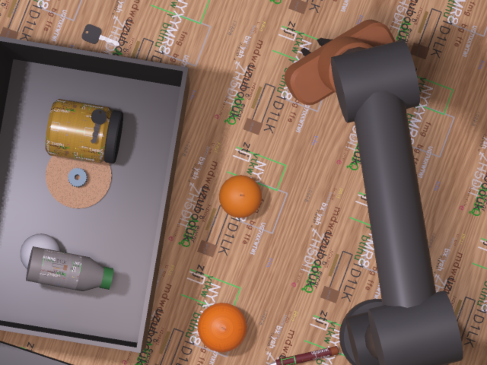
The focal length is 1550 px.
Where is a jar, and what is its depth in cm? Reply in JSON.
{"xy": [79, 131], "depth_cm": 212.7}
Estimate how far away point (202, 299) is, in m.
2.200
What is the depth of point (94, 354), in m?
2.191
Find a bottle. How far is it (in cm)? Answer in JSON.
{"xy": [67, 270], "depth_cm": 210.1}
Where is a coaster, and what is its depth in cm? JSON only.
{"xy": [82, 193], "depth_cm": 220.0}
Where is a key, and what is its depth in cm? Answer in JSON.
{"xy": [97, 122], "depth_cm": 212.4}
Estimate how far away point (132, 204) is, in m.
2.204
